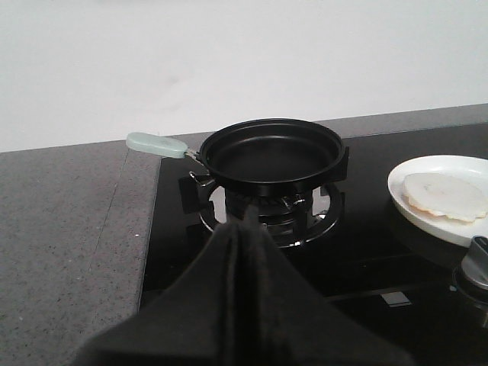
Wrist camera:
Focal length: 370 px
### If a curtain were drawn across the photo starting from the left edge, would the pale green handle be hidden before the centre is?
yes

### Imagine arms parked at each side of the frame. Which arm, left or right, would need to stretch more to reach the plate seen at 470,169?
left

